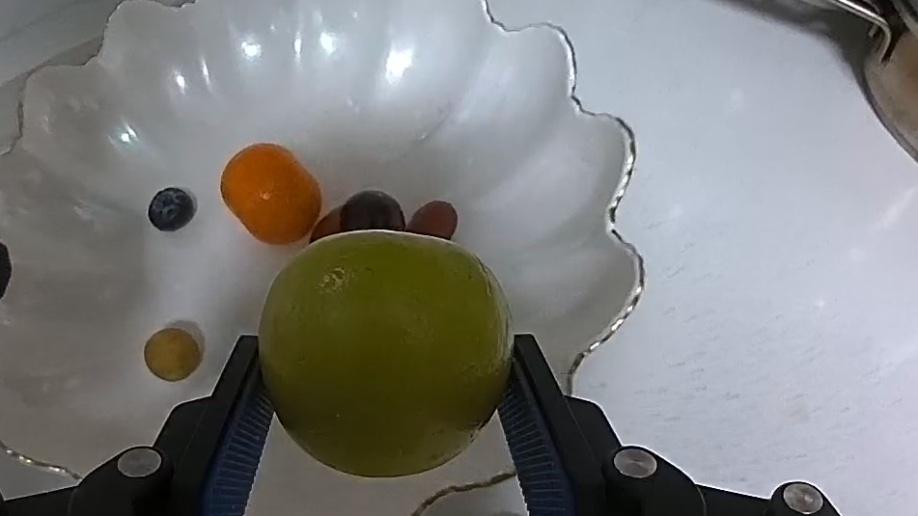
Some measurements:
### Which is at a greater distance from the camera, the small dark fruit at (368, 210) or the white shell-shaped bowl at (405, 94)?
white shell-shaped bowl

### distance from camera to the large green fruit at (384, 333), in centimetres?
9.1

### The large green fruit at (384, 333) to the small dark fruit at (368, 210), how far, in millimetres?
153

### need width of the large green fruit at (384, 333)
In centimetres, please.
4.3

